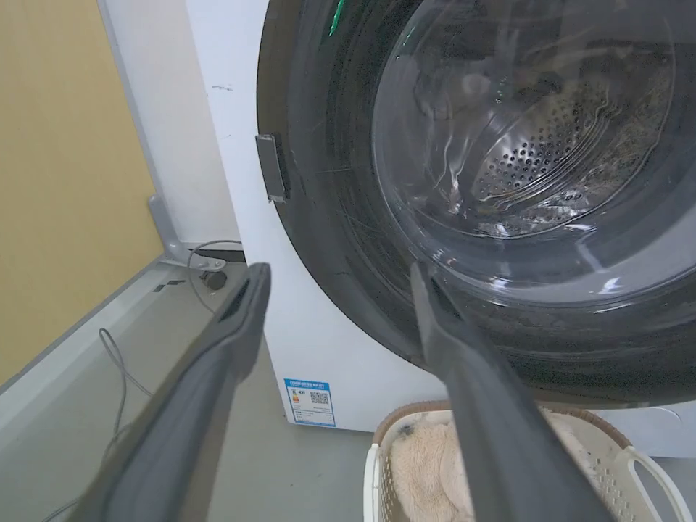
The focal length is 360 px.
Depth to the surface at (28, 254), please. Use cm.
68.8cm
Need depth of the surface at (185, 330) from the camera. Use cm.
87.8cm
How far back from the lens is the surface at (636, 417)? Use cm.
45.2cm
